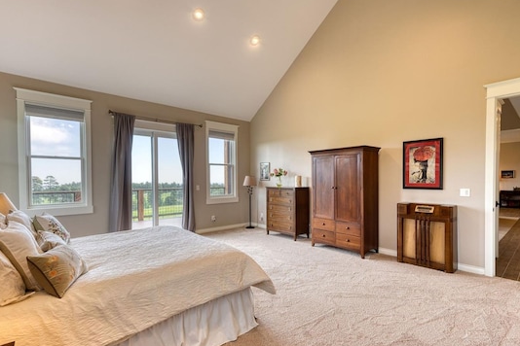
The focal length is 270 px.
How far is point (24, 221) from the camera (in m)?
2.238
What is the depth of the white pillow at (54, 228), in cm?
252.9
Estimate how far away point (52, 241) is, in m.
2.070
